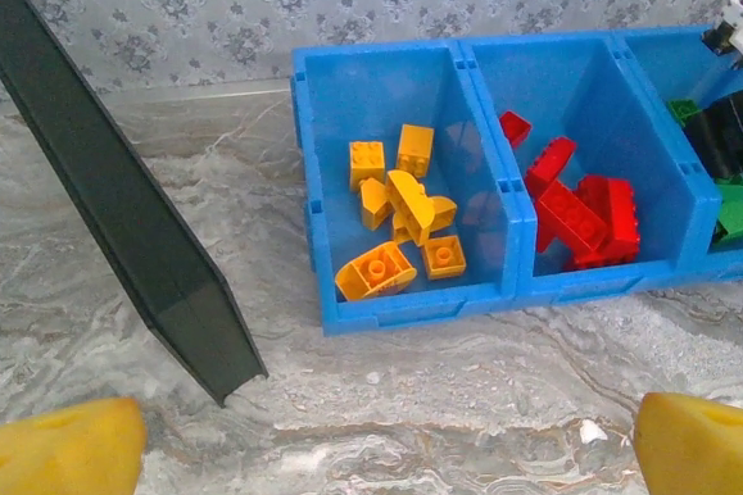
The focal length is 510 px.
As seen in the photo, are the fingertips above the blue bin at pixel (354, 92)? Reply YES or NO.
NO
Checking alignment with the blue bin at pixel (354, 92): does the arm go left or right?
left
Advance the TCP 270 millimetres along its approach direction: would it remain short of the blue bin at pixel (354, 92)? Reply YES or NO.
YES
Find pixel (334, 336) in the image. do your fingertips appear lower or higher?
lower
